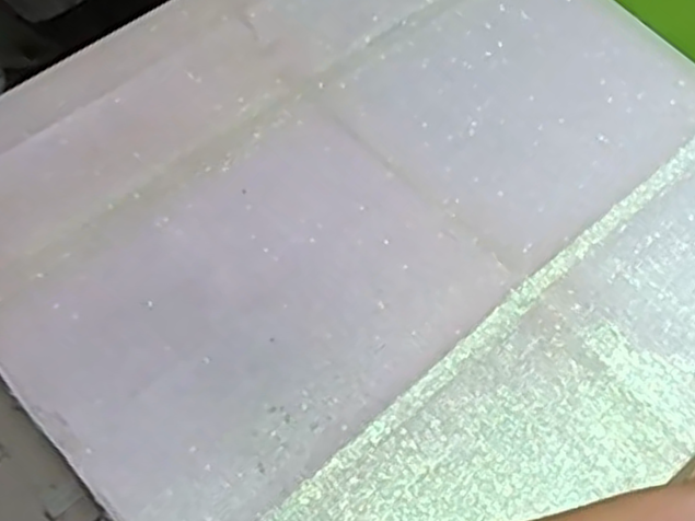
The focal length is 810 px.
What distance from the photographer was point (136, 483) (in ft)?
1.95

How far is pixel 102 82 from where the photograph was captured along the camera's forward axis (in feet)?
2.49

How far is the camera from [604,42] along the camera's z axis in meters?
0.72

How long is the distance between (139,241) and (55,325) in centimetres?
8.7

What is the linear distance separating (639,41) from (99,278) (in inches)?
20.16

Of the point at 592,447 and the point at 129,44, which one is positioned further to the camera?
the point at 129,44

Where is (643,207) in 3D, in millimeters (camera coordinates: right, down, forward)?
(249, -45, 646)

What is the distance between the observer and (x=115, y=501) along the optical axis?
1.930 ft

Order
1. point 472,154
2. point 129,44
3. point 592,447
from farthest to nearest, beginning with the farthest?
1. point 129,44
2. point 472,154
3. point 592,447

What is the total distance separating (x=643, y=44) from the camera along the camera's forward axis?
2.356ft

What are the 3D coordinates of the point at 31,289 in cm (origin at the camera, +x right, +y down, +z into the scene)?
(-23.7, 2.2, 68.6)

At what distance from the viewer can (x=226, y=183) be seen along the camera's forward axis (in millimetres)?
701

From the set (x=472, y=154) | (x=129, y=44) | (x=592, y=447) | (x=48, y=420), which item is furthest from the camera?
(x=129, y=44)

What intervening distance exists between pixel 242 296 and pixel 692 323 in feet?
1.15

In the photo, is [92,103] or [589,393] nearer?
[589,393]

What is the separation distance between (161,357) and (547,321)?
11.43 inches

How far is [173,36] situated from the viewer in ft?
2.57

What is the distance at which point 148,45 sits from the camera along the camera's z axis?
778mm

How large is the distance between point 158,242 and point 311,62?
8.48 inches

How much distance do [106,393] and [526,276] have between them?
0.32 meters

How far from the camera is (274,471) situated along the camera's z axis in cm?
58.3

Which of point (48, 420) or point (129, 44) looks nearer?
point (48, 420)

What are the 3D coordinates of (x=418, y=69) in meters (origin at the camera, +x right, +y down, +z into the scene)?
(0.068, -0.175, 0.741)
